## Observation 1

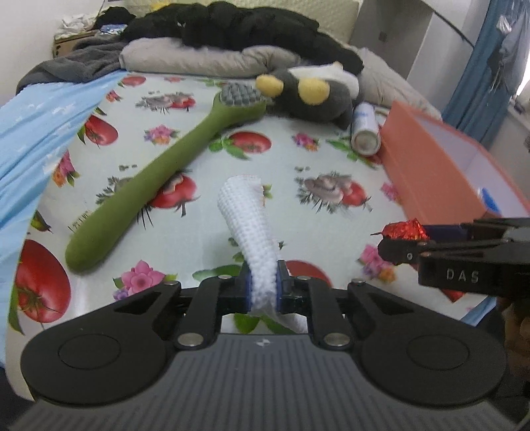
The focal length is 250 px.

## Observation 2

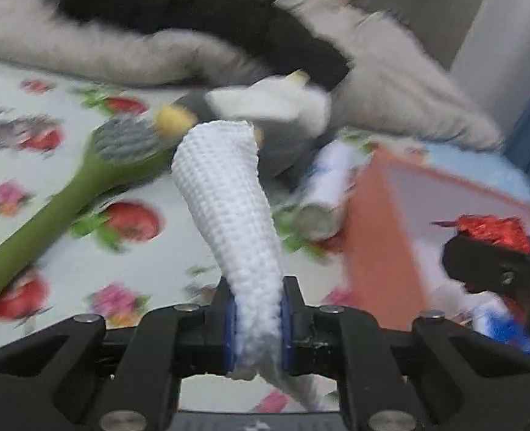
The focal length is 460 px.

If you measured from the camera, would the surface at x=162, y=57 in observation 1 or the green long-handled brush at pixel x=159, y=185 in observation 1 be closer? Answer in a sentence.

Between the surface at x=162, y=57 in observation 1 and the green long-handled brush at pixel x=159, y=185 in observation 1, the one that comes first in depth is the green long-handled brush at pixel x=159, y=185 in observation 1.

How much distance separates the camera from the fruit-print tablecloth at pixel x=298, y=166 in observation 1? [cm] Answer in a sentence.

The z-distance from the camera to the fruit-print tablecloth at pixel x=298, y=166 in observation 1 is 37.4cm.

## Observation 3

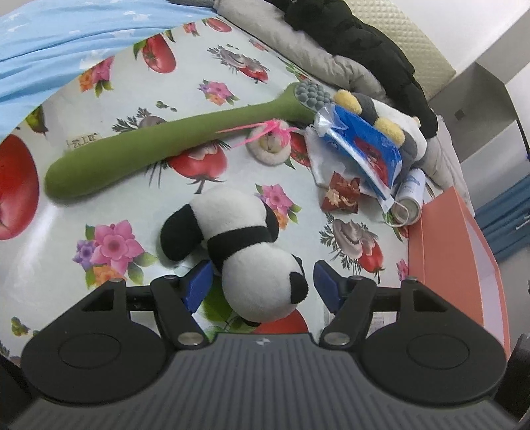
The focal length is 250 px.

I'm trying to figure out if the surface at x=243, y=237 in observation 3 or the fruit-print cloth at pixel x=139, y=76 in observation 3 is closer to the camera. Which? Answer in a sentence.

Comparing the surface at x=243, y=237 in observation 3 and the fruit-print cloth at pixel x=139, y=76 in observation 3, the smaller distance from the camera belongs to the surface at x=243, y=237 in observation 3.

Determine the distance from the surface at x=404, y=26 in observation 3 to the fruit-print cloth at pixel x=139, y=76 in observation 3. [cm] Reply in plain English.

Straight-line distance, the surface at x=404, y=26 in observation 3 to the fruit-print cloth at pixel x=139, y=76 in observation 3: 196.9cm.

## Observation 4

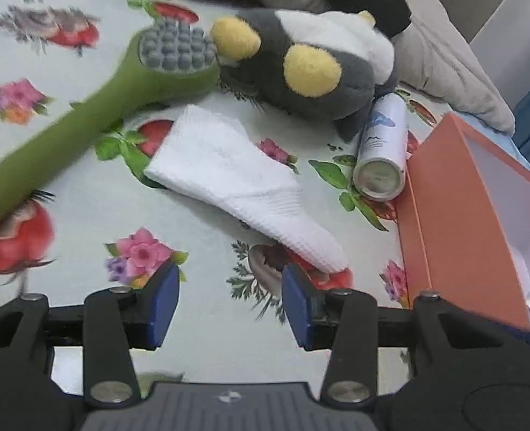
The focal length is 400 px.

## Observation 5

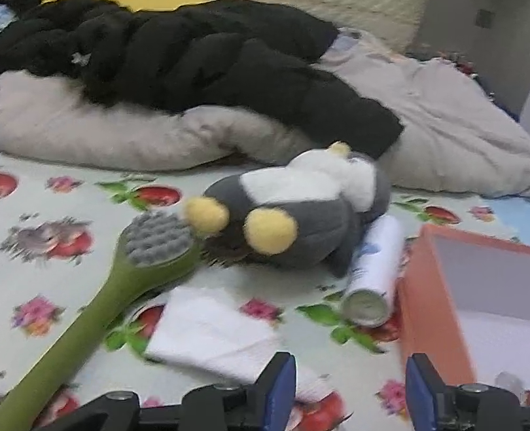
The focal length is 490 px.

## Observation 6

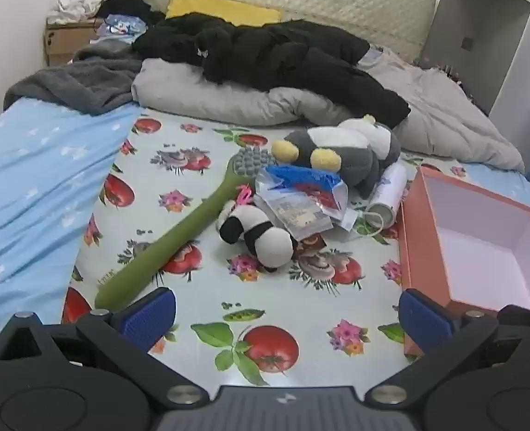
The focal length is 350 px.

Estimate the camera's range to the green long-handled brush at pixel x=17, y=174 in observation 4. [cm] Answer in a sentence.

Measured from the camera, the green long-handled brush at pixel x=17, y=174 in observation 4 is 22.8cm away.

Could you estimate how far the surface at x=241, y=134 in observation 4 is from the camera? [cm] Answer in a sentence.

As far as I can tell, the surface at x=241, y=134 in observation 4 is 39.8cm from the camera.

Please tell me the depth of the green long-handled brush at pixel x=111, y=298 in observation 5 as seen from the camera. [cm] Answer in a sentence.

The green long-handled brush at pixel x=111, y=298 in observation 5 lies at roughly 49.4cm from the camera.

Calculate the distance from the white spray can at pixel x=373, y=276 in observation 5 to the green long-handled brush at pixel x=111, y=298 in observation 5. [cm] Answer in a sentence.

From the white spray can at pixel x=373, y=276 in observation 5 to the green long-handled brush at pixel x=111, y=298 in observation 5 it is 30.1cm.

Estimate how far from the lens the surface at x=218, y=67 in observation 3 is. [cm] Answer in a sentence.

The surface at x=218, y=67 in observation 3 has a depth from the camera of 34.9cm.

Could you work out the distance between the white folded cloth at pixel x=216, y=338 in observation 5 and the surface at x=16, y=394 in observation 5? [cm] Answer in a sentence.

The straight-line distance between the white folded cloth at pixel x=216, y=338 in observation 5 and the surface at x=16, y=394 in observation 5 is 20.7cm.

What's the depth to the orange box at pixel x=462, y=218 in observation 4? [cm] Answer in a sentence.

The distance from the camera to the orange box at pixel x=462, y=218 in observation 4 comes out to 35.0cm.

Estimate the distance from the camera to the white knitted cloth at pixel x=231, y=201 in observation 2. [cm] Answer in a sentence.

As far as I can tell, the white knitted cloth at pixel x=231, y=201 in observation 2 is 16.2cm from the camera.

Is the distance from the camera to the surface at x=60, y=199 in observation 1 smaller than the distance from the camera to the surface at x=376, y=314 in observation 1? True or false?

False

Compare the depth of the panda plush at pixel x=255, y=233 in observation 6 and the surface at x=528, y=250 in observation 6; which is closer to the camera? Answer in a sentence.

Measured from the camera, the closer of the panda plush at pixel x=255, y=233 in observation 6 and the surface at x=528, y=250 in observation 6 is the panda plush at pixel x=255, y=233 in observation 6.

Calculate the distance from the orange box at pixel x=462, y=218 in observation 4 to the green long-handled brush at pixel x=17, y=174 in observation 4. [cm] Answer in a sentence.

The direct distance between the orange box at pixel x=462, y=218 in observation 4 and the green long-handled brush at pixel x=17, y=174 in observation 4 works out to 37.3cm.

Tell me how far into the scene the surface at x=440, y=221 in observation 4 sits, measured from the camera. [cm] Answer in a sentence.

The depth at the surface at x=440, y=221 in observation 4 is 38.2cm.

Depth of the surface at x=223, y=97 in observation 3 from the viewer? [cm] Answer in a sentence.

Relative to the camera, the surface at x=223, y=97 in observation 3 sits at a depth of 31.7cm.

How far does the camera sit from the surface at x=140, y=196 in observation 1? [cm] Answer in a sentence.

The estimated depth of the surface at x=140, y=196 in observation 1 from the camera is 24.0cm.

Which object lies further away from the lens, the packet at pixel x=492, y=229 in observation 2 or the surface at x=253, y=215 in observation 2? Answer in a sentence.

Between the packet at pixel x=492, y=229 in observation 2 and the surface at x=253, y=215 in observation 2, the one lying at greater depth is the packet at pixel x=492, y=229 in observation 2.

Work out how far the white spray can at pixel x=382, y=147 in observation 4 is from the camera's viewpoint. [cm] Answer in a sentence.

The white spray can at pixel x=382, y=147 in observation 4 is at a depth of 43.3cm.

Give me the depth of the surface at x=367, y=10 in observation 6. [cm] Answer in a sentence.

As far as I can tell, the surface at x=367, y=10 in observation 6 is 178.9cm from the camera.

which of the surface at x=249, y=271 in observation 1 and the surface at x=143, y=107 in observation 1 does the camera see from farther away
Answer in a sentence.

Ranking the surface at x=249, y=271 in observation 1 and the surface at x=143, y=107 in observation 1 by depth, the farther comes out as the surface at x=143, y=107 in observation 1.

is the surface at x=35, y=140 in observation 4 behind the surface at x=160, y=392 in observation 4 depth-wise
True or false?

True

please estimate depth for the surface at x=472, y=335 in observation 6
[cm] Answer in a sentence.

Seen from the camera, the surface at x=472, y=335 in observation 6 lies at a depth of 7.3cm.

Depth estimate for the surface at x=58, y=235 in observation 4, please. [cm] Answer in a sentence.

From where the picture was taken, the surface at x=58, y=235 in observation 4 is about 24.4cm away.

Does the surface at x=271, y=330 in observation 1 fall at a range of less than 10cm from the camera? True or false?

False

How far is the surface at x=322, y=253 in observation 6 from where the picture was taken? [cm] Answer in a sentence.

The surface at x=322, y=253 in observation 6 appears at a camera distance of 56.1cm.

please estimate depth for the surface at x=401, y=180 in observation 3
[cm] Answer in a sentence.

Seen from the camera, the surface at x=401, y=180 in observation 3 lies at a depth of 46.5cm.

